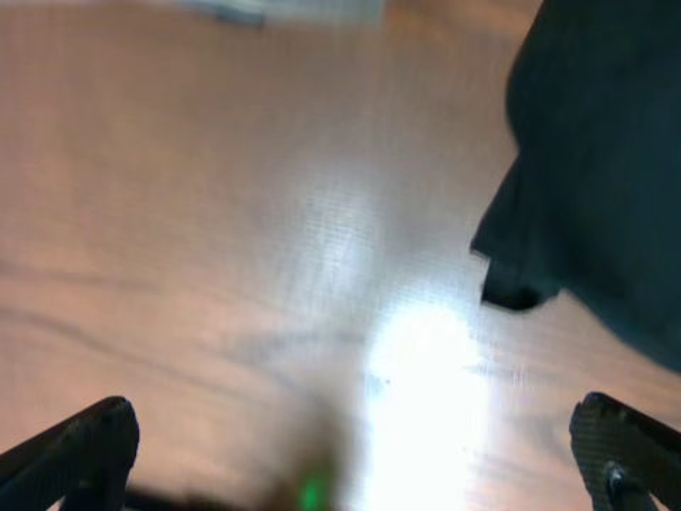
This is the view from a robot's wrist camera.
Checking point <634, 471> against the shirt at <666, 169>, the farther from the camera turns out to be the shirt at <666, 169>.
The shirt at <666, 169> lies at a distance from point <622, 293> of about 7.1 cm.
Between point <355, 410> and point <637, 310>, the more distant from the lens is point <355, 410>.
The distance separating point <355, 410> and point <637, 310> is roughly 19.1 cm.
